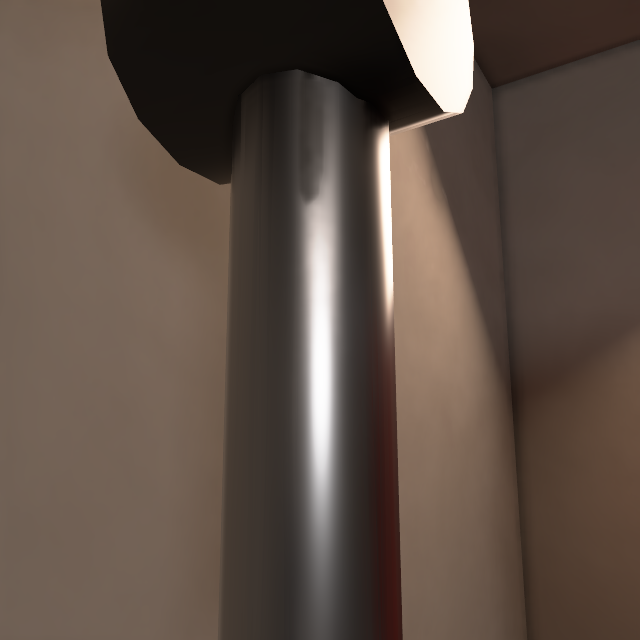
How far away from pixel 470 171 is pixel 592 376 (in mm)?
696

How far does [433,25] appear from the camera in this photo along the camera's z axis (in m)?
0.306

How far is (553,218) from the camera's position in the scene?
5.446 feet

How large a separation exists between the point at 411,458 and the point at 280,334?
798 mm

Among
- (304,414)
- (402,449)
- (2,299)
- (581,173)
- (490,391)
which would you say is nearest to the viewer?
(304,414)

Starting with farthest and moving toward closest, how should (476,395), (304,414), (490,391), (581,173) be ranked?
1. (581,173)
2. (490,391)
3. (476,395)
4. (304,414)

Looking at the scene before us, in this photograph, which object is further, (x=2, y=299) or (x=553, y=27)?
(x=553, y=27)

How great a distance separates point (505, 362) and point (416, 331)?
683 mm

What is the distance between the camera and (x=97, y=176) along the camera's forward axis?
488 millimetres

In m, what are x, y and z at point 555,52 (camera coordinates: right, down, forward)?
(0.740, -0.841, 1.651)

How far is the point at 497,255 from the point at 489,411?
525 millimetres

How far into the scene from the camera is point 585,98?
5.438 feet

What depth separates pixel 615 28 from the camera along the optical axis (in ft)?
5.080

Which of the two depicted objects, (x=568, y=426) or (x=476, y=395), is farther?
(x=568, y=426)

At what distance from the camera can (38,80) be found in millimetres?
449

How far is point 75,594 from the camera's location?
432 mm

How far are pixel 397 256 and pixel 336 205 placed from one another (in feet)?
2.538

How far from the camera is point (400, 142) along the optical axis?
1102mm

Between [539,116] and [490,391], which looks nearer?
[490,391]

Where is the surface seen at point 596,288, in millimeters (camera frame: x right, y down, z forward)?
(822, -94, 1563)

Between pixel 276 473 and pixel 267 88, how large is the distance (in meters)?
0.207

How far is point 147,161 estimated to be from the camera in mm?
539

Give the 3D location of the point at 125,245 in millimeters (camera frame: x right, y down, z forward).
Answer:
(-187, -72, 506)
